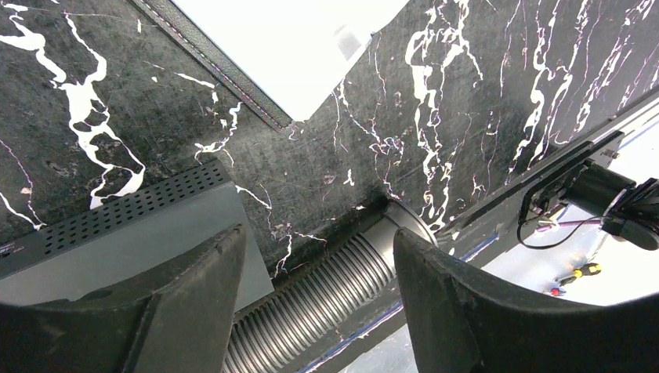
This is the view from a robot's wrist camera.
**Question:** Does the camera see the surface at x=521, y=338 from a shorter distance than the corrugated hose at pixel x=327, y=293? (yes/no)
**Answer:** yes

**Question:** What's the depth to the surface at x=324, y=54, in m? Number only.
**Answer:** 0.17

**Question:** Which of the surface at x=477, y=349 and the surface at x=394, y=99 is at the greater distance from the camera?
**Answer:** surface at x=394, y=99

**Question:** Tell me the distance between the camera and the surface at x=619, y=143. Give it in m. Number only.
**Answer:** 0.51

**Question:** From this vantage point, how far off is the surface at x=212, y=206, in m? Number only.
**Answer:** 0.17

